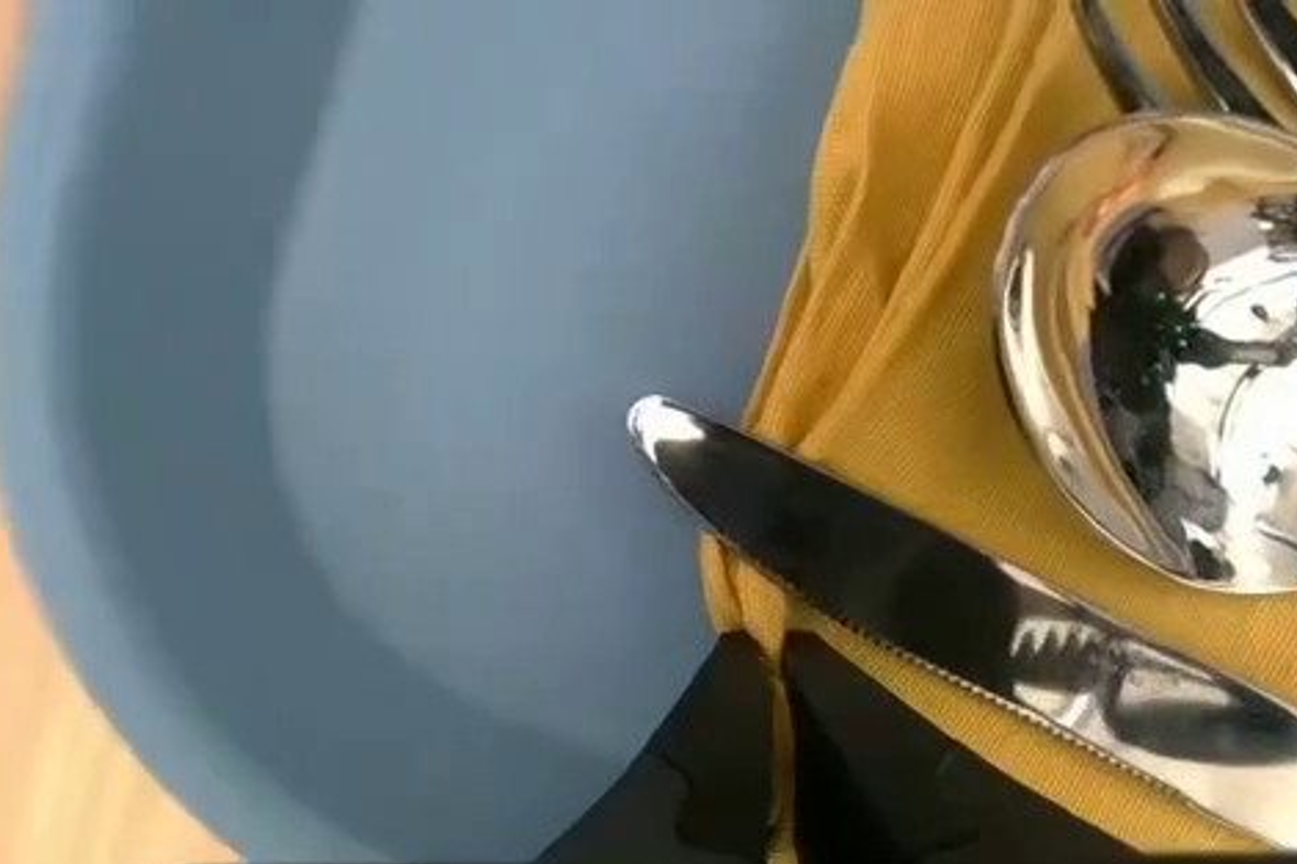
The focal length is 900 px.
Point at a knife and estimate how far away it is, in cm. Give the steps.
Position in the image: (1226, 746)
Opposite edges: (1024, 716), (1081, 603)
Size in pixels = sqrt((1081 - 1024)^2 + (716 - 603)^2) = 127 px
Physical size ≈ 1.5 cm
Distance = focal length * physical size / size in pixels = 900 * 1.5 / 127 = 10.6 cm
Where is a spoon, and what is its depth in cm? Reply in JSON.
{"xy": [1232, 335], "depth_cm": 9.6}
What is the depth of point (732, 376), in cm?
10.6
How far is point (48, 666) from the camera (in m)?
0.117
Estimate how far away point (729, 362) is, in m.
0.105
